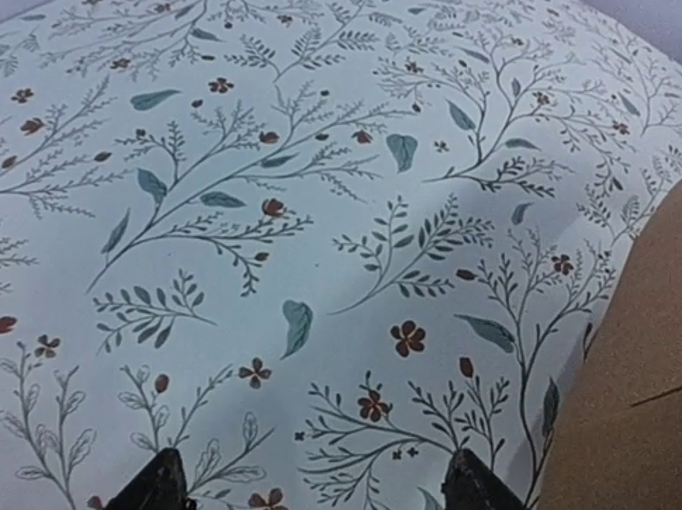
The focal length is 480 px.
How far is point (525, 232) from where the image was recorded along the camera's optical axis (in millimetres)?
257

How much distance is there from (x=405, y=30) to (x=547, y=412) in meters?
0.32

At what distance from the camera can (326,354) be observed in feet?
0.66

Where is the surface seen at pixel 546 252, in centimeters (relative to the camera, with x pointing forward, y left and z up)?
(25.1, -11.4, 0.1)

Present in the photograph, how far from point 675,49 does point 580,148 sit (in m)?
0.38

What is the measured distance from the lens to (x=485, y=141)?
11.75 inches

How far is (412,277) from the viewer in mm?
229

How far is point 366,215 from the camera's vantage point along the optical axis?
247mm

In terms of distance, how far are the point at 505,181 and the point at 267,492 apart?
21.7 cm

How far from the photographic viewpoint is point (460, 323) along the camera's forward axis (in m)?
0.22

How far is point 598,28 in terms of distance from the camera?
0.47 metres

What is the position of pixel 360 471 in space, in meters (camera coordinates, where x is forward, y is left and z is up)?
(0.174, -0.008, -0.084)

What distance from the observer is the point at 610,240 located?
26.5cm

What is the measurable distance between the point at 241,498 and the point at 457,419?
0.306 ft

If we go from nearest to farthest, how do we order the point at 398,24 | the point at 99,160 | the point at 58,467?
the point at 58,467
the point at 99,160
the point at 398,24

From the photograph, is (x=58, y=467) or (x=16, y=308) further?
(x=16, y=308)

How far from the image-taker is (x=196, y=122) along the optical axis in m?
0.27

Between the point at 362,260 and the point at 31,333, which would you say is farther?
the point at 362,260

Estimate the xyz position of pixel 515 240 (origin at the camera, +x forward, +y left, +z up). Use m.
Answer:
(0.252, -0.096, 0.007)

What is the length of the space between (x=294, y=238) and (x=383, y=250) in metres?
0.04

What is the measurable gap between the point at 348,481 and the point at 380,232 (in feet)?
0.40

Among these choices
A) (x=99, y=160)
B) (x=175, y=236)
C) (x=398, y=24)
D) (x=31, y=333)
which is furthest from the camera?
(x=398, y=24)

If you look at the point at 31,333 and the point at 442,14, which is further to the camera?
the point at 442,14
